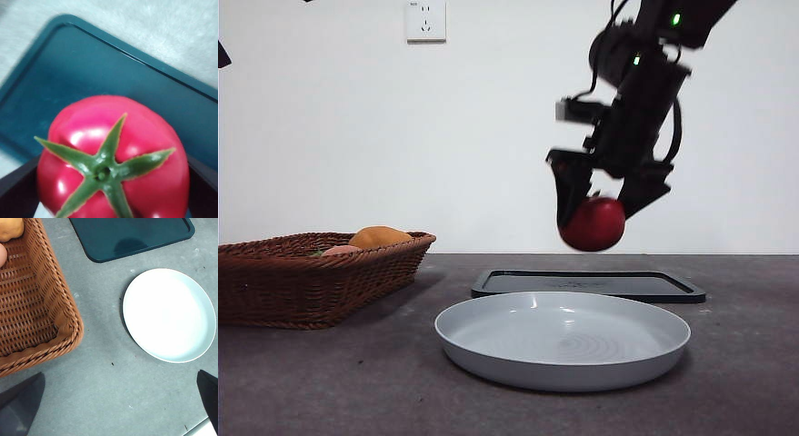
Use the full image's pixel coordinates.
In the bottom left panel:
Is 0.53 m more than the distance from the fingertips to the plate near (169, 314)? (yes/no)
Yes
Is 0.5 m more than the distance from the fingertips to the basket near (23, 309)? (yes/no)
Yes
